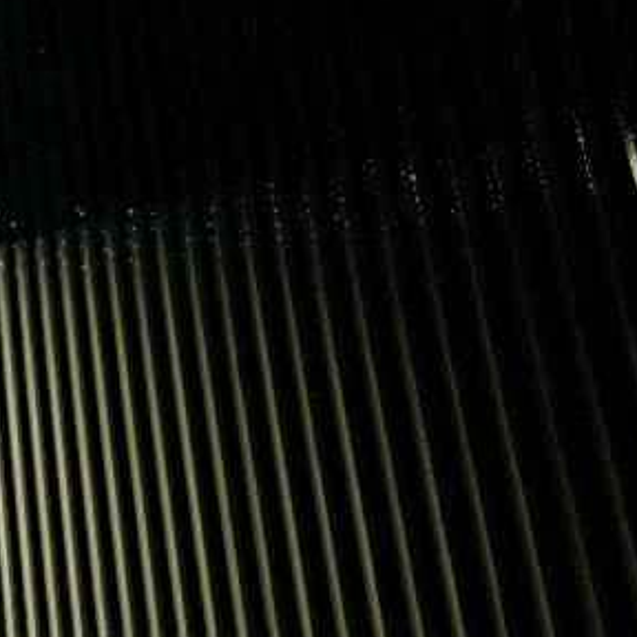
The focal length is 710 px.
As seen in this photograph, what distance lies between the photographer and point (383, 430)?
1595 millimetres

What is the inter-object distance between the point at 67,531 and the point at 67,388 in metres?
0.37

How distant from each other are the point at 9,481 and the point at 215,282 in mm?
887

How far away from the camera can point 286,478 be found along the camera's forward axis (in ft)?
5.57

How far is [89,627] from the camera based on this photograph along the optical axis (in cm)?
196

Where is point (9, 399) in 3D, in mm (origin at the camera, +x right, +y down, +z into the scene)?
(-890, 219, 2026)

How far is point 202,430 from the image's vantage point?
1776 millimetres

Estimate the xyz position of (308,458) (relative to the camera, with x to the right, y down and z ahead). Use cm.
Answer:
(-3, 29, 167)

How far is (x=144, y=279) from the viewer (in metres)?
1.81

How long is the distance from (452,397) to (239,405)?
1.63 ft

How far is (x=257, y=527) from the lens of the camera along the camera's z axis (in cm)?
174

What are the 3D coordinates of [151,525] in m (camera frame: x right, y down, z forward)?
(-0.43, 0.49, 1.86)

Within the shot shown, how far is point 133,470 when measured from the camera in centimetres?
187

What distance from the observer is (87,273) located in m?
1.88

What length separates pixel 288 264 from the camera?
1645 mm
